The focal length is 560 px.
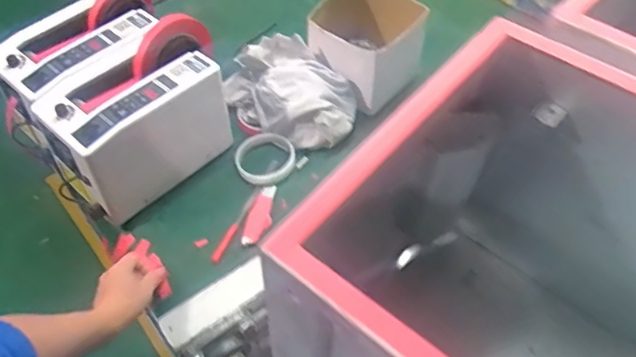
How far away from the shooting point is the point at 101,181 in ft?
2.18

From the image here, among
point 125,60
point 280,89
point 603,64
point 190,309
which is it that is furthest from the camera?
point 280,89

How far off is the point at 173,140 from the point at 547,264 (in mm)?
474

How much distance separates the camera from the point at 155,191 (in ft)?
2.42

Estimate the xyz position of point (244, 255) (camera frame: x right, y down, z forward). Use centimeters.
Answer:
(-9.2, 9.6, 69.0)

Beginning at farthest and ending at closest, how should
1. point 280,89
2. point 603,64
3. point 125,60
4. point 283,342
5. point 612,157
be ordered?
point 280,89, point 125,60, point 612,157, point 603,64, point 283,342

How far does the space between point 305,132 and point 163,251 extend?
0.834 ft

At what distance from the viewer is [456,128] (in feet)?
1.74

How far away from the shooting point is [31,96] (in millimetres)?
687

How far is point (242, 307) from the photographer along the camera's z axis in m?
0.65

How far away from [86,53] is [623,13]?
68.5cm

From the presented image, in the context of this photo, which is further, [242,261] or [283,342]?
[242,261]

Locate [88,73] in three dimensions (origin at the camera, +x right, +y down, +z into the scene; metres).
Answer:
(-0.295, -0.135, 0.707)

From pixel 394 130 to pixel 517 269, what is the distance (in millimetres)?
341

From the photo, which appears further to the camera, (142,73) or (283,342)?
(142,73)

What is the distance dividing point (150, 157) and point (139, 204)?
0.218 feet

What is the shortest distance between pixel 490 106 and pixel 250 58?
40.3cm

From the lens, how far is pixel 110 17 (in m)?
0.77

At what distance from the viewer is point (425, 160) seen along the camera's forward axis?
535mm

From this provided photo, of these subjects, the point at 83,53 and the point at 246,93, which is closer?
the point at 83,53

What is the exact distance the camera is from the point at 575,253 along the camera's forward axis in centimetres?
62.9

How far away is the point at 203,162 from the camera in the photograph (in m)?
0.78

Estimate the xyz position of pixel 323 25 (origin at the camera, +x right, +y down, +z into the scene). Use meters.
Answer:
(0.007, -0.231, 0.852)
